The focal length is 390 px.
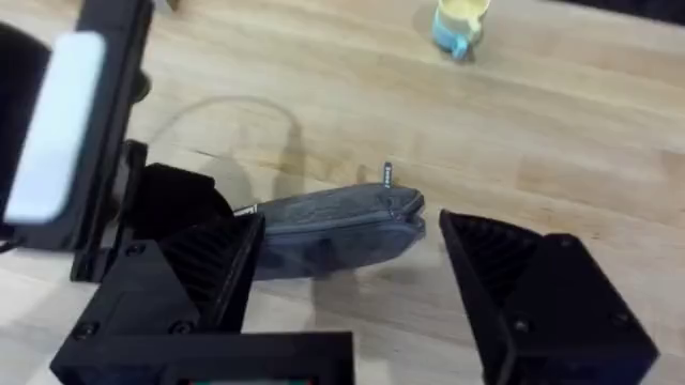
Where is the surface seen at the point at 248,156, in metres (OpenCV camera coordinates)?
(-0.116, -0.036, 0.464)

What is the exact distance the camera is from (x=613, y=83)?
1.604ft

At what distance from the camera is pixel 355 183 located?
45.5cm

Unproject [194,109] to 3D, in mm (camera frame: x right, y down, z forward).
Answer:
(-187, -95, 480)

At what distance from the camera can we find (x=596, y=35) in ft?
1.67

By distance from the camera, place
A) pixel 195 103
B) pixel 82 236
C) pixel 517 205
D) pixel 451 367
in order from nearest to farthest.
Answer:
pixel 82 236 < pixel 451 367 < pixel 517 205 < pixel 195 103

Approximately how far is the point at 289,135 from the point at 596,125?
0.37 m

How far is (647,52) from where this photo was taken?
501 mm

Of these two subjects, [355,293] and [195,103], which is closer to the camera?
[355,293]

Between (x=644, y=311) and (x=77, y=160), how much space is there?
0.52 m

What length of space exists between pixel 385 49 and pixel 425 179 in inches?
7.01

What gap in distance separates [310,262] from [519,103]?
0.32m

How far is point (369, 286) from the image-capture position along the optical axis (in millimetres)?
426

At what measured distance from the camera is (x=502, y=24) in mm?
513

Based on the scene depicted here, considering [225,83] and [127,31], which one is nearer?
[127,31]

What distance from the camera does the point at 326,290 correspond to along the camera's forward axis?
42.5 cm

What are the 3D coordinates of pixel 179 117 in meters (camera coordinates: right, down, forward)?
(-0.205, -0.086, 0.477)

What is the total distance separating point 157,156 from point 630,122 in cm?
57.1

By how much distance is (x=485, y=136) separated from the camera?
470 millimetres

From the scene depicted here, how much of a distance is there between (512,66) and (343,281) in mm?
340

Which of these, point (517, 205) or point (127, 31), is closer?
point (127, 31)

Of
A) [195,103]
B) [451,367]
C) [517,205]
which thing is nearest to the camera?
[451,367]

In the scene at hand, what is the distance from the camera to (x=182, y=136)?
1.545ft
